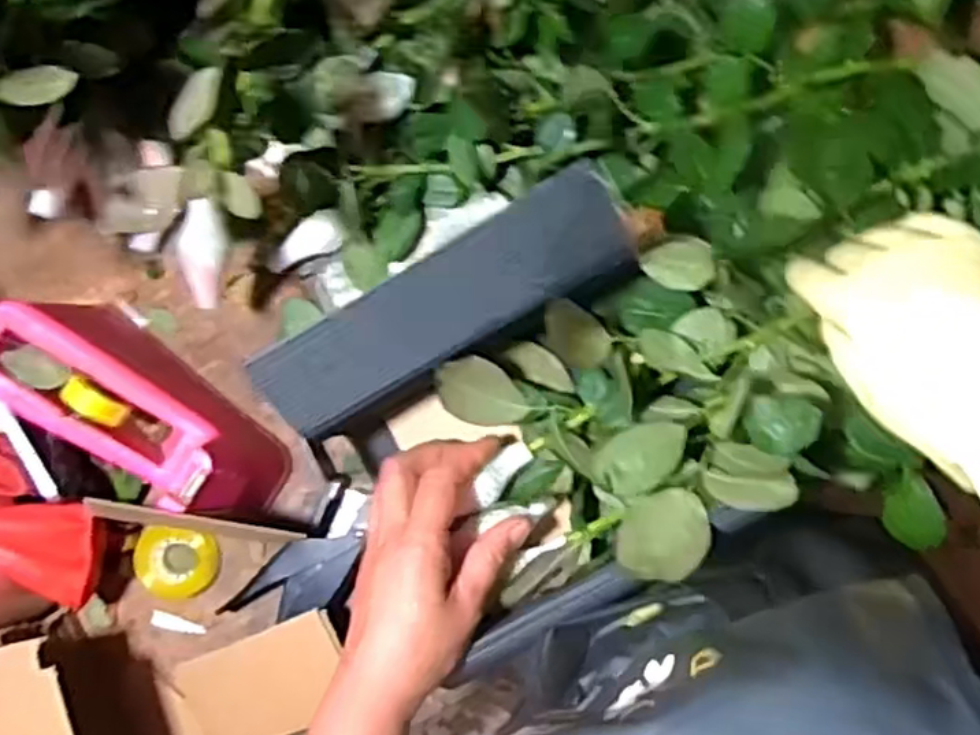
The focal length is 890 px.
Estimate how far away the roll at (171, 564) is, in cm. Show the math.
Edge pixels: (132, 564), (221, 564)
Actual size ≈ 6.9 cm
Apparent size = 221 - 132 = 89 px
Depth = focal length × actual size / apparent size = 890 × 6.9 / 89 = 69.0 cm
